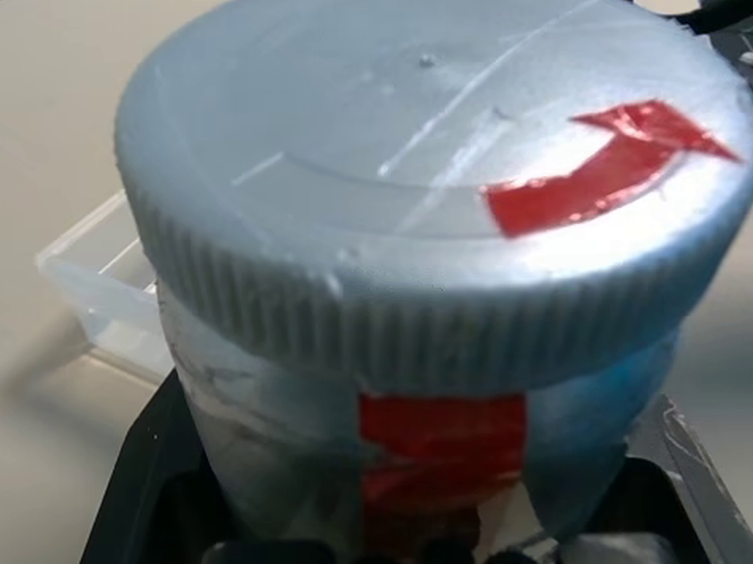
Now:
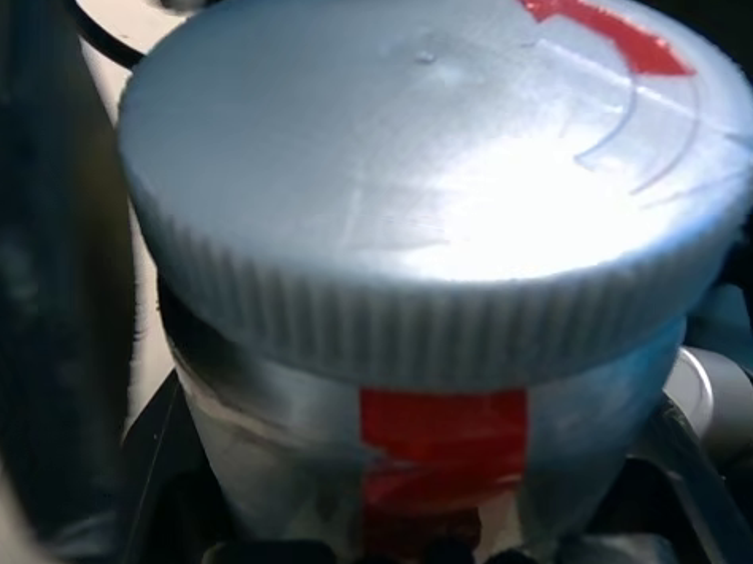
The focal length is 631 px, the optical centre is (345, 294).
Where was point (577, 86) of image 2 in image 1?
moved
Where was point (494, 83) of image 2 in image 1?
moved
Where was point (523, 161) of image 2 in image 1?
moved
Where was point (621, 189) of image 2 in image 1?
moved
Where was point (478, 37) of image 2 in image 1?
moved
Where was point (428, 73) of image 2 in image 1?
moved
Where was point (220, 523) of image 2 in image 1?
on the gripper
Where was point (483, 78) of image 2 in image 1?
moved
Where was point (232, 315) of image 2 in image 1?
on the gripper
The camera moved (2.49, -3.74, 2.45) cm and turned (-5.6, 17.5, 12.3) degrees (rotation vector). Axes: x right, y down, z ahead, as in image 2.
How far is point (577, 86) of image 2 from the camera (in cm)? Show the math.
In image 1: it moved, so can't triangulate
Depth ≈ 6.6 cm
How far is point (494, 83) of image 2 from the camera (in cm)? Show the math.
In image 1: it moved, so can't triangulate
Depth ≈ 6.6 cm
